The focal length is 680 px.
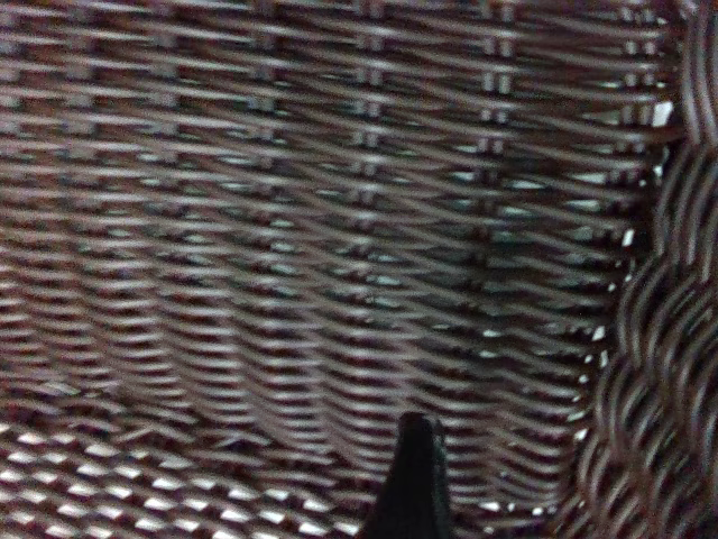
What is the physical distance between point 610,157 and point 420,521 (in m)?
0.094

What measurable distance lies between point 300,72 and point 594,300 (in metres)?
0.087

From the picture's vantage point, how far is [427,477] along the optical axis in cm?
10.0

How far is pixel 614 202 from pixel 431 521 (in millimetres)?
92

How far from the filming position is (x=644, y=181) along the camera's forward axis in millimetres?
149

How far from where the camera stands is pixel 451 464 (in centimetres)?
19.4

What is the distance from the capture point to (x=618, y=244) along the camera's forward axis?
0.510 ft

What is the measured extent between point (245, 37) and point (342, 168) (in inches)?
1.47

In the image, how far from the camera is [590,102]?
14.5 centimetres

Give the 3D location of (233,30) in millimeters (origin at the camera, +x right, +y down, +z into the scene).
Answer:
(-27, -56, 158)

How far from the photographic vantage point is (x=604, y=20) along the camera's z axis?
13.8 centimetres

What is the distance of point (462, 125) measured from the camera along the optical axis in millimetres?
153

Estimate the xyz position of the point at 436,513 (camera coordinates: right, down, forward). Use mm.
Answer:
(11, 32, 92)

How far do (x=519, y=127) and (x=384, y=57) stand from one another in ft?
0.110

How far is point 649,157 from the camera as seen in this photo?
0.146 meters

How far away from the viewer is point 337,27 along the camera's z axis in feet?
0.498

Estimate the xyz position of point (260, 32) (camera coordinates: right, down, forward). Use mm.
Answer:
(-21, -56, 157)

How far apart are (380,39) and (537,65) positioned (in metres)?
0.034
